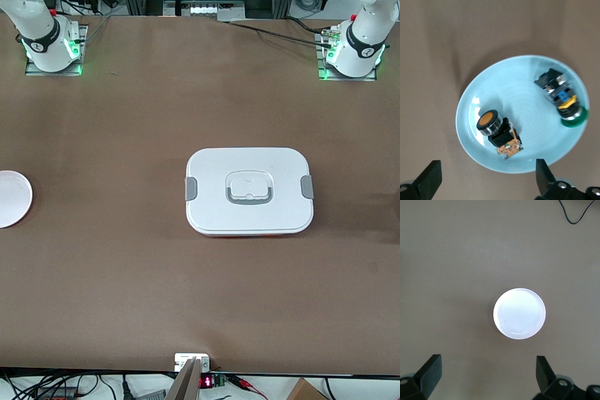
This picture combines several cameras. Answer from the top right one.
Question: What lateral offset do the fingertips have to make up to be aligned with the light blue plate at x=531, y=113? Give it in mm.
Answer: That's 58 millimeters to the right.

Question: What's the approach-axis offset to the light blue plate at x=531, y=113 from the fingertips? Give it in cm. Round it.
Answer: Around 8 centimeters to go.

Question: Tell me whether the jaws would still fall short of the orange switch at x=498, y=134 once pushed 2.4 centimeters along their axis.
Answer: Yes.

